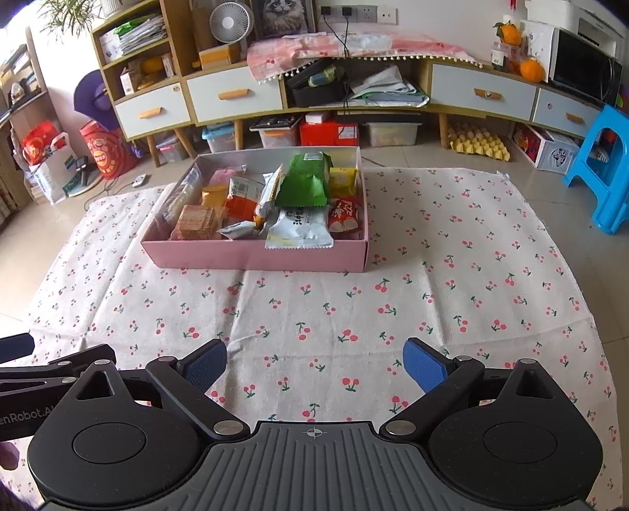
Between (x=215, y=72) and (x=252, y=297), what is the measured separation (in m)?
0.975

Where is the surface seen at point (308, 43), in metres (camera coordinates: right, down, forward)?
(-0.026, -0.798, 0.801)

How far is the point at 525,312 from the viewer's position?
24.3 centimetres

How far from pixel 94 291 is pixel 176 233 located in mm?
158

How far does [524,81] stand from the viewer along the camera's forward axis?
72.2 cm

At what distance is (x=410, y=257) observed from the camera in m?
0.306

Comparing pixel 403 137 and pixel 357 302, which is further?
pixel 403 137

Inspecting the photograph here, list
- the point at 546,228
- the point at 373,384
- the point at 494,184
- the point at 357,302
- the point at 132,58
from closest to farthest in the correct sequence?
the point at 373,384
the point at 357,302
the point at 546,228
the point at 494,184
the point at 132,58

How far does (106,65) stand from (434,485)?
1446 mm

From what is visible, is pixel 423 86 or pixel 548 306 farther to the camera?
pixel 423 86

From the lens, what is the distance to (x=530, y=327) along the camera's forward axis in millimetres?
232

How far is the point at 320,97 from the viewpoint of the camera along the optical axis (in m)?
0.910

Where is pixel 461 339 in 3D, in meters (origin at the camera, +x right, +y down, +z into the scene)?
(0.132, 0.062, 0.238)

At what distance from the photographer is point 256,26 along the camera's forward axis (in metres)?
0.869

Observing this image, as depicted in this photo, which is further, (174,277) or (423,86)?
(423,86)

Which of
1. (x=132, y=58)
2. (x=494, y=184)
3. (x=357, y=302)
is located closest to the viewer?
(x=357, y=302)

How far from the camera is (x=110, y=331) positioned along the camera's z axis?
0.269 metres

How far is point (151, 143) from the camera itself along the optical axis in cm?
109.6

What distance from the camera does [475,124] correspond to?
1111 mm

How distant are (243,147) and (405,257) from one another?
3.546 ft

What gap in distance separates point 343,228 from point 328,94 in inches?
32.66

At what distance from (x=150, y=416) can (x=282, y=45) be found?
113.3 centimetres

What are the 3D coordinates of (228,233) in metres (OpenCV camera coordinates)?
(-0.084, -0.036, 0.271)
